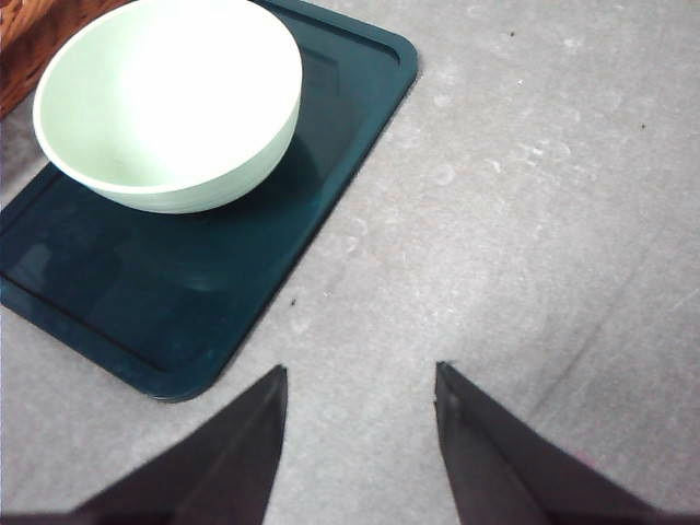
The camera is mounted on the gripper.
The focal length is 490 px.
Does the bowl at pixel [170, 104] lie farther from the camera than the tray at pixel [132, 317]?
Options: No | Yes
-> Yes
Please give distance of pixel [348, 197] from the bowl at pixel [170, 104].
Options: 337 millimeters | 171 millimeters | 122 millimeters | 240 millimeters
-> 122 millimeters
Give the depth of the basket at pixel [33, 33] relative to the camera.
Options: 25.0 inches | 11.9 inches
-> 11.9 inches
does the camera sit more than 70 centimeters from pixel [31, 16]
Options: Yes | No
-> No
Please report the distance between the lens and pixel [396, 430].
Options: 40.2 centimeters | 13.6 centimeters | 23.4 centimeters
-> 23.4 centimeters
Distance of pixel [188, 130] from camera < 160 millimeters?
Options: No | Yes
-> No
